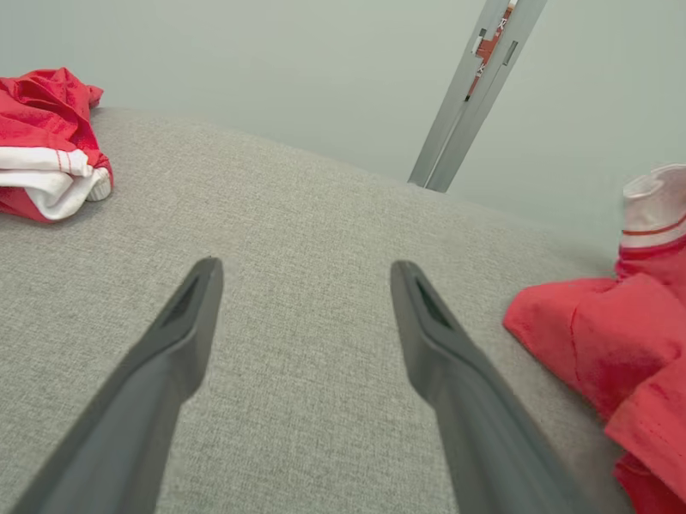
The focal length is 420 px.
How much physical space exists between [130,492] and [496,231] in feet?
1.300

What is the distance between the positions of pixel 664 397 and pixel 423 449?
108 mm

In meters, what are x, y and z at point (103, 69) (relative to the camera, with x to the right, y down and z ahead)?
(-0.421, -0.333, 0.683)

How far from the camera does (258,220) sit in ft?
0.982

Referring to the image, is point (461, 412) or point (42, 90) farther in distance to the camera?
point (42, 90)

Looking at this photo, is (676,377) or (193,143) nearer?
(676,377)

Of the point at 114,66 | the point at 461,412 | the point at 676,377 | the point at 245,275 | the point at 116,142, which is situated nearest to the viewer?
the point at 461,412

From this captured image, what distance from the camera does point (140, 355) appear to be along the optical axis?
0.235ft

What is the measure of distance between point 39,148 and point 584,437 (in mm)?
348

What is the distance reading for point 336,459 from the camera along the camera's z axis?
186 mm

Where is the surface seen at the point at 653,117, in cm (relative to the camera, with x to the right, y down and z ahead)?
(47.2, -21.2, 67.3)

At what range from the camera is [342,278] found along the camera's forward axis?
277 mm

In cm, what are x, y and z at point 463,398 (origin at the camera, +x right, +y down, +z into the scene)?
(2.0, 2.4, 7.4)

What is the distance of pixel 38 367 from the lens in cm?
17.3

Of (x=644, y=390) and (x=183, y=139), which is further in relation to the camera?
(x=183, y=139)

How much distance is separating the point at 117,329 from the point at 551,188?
2.434ft

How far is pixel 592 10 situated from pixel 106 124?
0.653 meters

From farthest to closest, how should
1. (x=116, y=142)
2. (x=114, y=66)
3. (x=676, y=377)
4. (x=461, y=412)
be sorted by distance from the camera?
(x=114, y=66) → (x=116, y=142) → (x=676, y=377) → (x=461, y=412)

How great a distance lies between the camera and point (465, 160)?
2.428 ft

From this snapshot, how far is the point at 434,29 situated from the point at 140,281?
591 mm

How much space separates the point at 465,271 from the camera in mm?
328

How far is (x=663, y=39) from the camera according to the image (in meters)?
0.613

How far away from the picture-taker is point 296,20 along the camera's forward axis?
62.8cm
